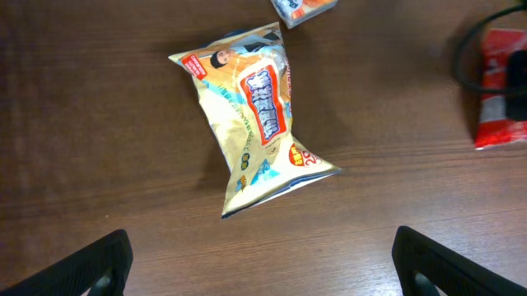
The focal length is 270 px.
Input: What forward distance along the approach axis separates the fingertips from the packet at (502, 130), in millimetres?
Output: 249 mm
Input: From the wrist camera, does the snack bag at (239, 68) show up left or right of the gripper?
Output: Left
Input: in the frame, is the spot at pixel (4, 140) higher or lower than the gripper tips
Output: Higher
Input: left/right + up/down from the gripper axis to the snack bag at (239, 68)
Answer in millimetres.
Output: 26 mm left, 24 mm up
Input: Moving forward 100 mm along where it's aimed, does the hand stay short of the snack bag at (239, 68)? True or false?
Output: True
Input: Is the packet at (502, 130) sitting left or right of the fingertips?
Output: Right
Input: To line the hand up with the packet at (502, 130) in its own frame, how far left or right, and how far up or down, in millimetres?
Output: 309 mm right, 57 mm down
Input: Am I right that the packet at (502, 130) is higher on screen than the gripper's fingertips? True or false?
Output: True
